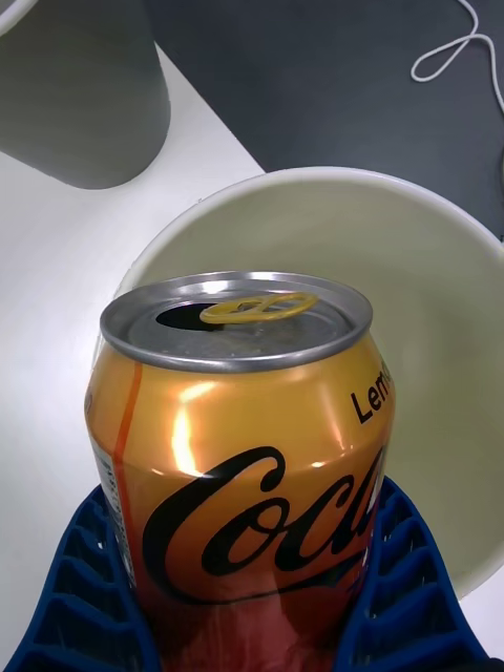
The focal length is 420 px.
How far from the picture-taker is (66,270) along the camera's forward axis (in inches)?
17.21

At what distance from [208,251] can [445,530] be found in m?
0.186

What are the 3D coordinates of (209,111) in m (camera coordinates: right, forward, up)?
(-0.040, 0.423, 0.235)

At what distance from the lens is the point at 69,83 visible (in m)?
0.261

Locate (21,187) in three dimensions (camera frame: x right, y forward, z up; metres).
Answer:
(-0.245, 0.443, 0.165)

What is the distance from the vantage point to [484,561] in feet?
0.582

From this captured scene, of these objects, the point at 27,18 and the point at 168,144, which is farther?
the point at 168,144

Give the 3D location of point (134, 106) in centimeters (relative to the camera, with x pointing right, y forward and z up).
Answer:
(-9.3, 33.7, 19.2)

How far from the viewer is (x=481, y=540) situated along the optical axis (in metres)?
0.186

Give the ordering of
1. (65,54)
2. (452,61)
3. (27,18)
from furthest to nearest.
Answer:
(452,61)
(65,54)
(27,18)

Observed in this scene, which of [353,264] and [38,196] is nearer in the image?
[353,264]

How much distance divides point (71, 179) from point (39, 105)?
0.482 ft

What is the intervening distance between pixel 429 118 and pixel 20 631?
3.100ft

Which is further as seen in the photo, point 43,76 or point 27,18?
point 43,76

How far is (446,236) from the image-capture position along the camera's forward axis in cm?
18.8

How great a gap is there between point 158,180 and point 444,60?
25.15 inches

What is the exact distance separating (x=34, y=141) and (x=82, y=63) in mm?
75

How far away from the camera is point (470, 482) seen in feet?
0.692

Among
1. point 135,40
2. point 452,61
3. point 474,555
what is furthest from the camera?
point 452,61

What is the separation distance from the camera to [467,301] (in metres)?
0.212

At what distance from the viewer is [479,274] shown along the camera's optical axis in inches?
7.58

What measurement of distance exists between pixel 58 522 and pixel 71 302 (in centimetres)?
23.3

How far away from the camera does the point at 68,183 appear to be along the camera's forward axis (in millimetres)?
423
